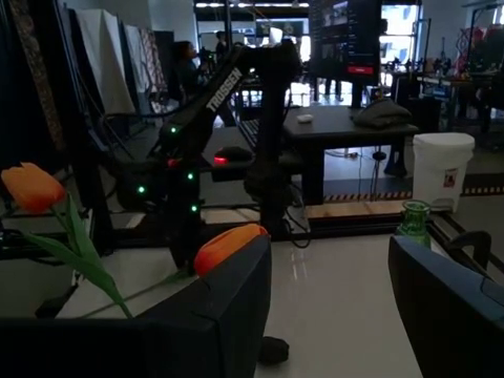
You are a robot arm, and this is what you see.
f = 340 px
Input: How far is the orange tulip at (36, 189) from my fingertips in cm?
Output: 29.9
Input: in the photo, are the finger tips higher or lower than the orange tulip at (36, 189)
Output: lower
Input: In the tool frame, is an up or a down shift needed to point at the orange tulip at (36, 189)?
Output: down
